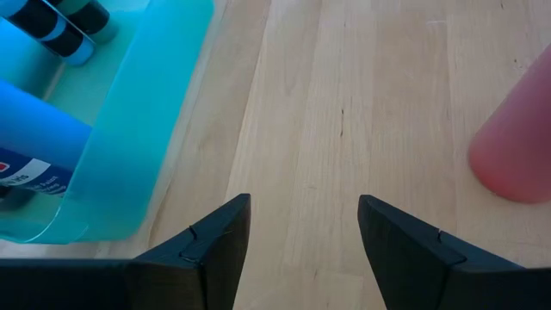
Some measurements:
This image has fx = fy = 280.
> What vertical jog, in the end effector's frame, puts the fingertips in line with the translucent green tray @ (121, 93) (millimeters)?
up 35mm
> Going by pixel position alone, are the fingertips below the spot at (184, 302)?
no
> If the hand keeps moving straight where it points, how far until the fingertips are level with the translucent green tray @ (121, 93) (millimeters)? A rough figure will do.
74mm
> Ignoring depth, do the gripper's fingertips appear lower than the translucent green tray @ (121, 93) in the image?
yes
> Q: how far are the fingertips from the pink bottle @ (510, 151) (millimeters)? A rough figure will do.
98mm
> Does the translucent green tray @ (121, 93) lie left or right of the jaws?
left
